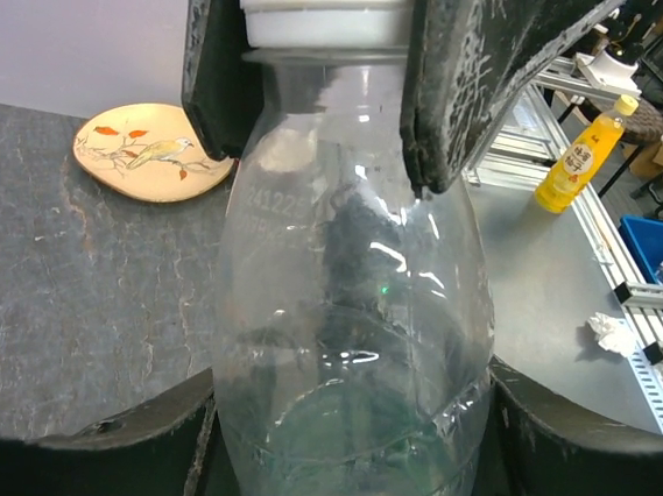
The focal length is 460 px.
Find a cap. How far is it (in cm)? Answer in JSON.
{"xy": [625, 105], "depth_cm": 70.4}
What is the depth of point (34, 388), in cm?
42.7
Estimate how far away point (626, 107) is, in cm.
70.3
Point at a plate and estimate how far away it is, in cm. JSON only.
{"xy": [141, 150], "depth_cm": 63.8}
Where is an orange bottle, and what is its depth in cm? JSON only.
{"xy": [584, 157], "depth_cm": 75.6}
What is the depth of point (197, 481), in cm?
7.7
